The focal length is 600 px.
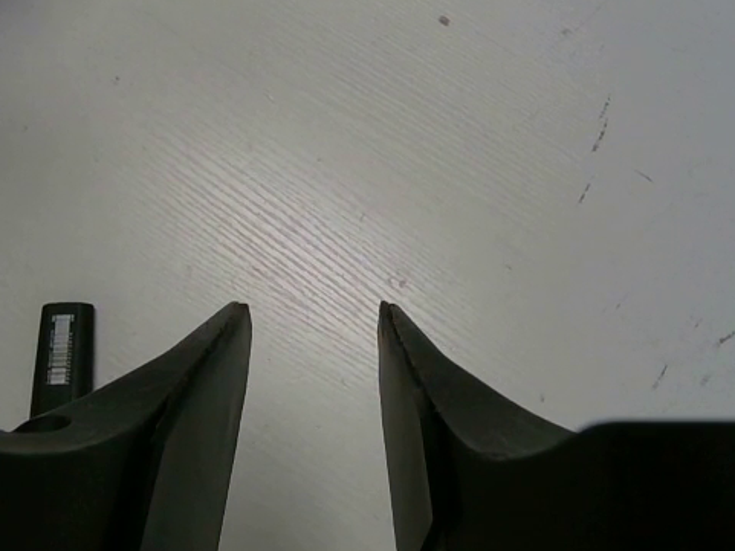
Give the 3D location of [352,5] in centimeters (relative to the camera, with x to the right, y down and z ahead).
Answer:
(-0.9, -15.7, 33.9)

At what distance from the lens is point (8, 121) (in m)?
0.300

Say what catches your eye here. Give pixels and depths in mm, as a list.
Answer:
- green highlighter (63,350): 272 mm

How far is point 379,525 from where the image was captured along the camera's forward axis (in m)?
0.288

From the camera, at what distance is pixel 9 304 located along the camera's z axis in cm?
28.4

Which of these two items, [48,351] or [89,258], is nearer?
[48,351]

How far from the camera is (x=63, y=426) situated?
0.074 m

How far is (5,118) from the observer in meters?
0.300

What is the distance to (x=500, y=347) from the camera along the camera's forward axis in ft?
1.024

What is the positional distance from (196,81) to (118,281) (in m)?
0.116

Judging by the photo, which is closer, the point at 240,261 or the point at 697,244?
the point at 240,261

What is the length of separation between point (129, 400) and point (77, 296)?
9.07 inches

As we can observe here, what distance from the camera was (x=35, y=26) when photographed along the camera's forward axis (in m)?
0.312

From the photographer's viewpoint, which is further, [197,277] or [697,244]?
[697,244]

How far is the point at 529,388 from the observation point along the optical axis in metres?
0.310

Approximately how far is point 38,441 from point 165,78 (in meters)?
0.291

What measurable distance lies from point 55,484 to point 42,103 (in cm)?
31.4

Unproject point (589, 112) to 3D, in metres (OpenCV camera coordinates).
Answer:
(0.127, -0.094, 0.346)
